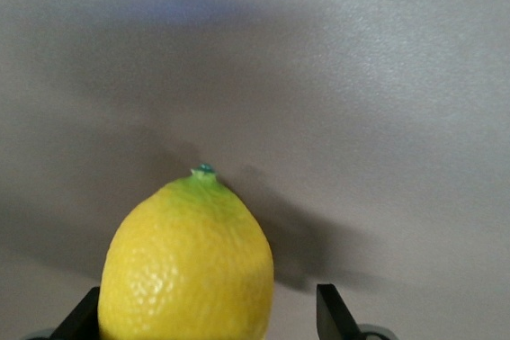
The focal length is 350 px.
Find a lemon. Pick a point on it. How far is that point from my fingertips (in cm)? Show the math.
Where the fingertips would meet: pixel (214, 290), depth ≈ 16.4 cm
Lemon: pixel (186, 274), depth ≈ 10.9 cm
Ahead = object depth - fingertip depth = 10.9 - 16.4 = -5.5 cm
Right of the fingertips ≈ -0.5 cm
Down from the fingertips ≈ -2.5 cm
Total distance = √(ahead² + right² + down²) = √((-5.5)² + (-0.5)² + (-2.5)²) = 6.1 cm
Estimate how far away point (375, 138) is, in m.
0.131
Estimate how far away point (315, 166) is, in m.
0.136
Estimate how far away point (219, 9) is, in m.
0.121
